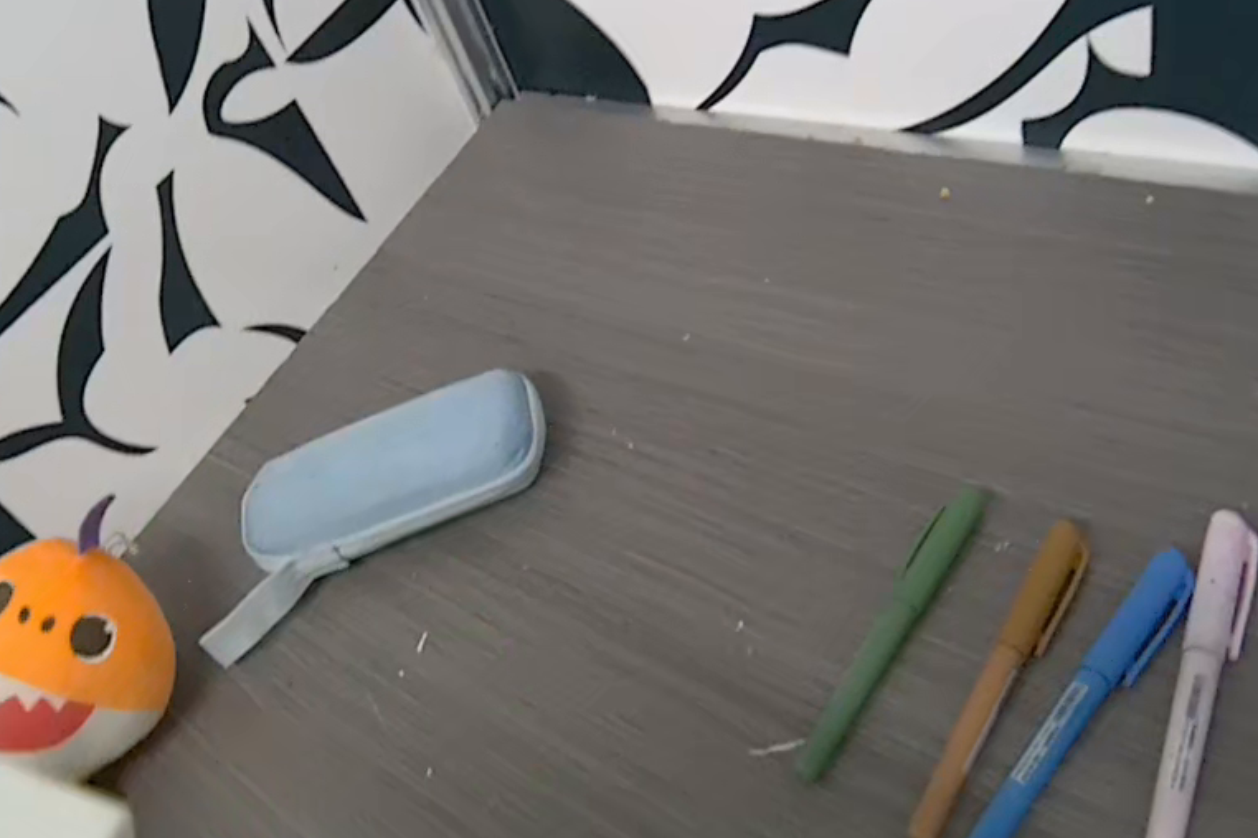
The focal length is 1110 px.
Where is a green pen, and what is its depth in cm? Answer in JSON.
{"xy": [960, 515], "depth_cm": 47.9}
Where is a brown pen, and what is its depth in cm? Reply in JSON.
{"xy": [1059, 569], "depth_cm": 44.3}
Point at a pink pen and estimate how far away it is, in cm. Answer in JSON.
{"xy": [1235, 550], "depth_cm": 41.9}
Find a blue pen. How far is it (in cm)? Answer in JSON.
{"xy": [1148, 617], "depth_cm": 41.8}
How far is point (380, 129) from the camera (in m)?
0.860
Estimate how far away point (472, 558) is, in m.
0.592
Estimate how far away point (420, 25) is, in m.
0.863
